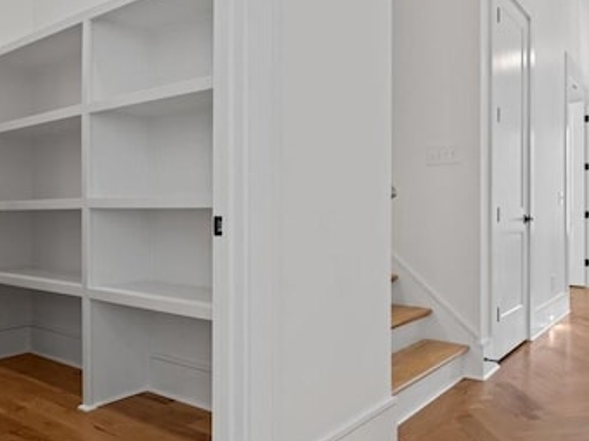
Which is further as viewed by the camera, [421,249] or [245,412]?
[421,249]

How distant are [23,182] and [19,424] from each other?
5.64ft

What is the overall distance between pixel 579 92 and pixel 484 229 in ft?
11.8

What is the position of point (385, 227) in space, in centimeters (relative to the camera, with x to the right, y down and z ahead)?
(36, 3, 212)

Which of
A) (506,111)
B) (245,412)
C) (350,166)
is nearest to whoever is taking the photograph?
(245,412)

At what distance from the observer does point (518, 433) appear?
2.26 metres

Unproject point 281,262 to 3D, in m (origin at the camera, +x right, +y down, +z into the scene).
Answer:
(-0.03, 0.12, 1.64)

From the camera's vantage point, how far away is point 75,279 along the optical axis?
3.10 m

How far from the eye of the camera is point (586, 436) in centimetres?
220

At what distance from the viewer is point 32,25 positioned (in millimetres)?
3870

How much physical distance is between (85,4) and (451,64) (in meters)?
2.21

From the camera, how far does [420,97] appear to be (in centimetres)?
324

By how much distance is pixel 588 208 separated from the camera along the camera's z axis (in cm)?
627

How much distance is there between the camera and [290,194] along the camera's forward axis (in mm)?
1678

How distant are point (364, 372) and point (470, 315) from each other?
1.26m

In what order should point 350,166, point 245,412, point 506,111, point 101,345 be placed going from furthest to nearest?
1. point 506,111
2. point 101,345
3. point 350,166
4. point 245,412

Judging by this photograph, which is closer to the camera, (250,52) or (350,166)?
(250,52)

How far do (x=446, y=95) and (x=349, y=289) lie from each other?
5.53ft

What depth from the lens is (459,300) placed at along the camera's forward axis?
10.1 feet

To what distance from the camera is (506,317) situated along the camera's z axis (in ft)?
11.1

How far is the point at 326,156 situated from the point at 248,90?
1.27 ft

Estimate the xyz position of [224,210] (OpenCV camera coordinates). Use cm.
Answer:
(-19, -3, 157)

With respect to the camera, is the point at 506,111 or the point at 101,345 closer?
the point at 101,345
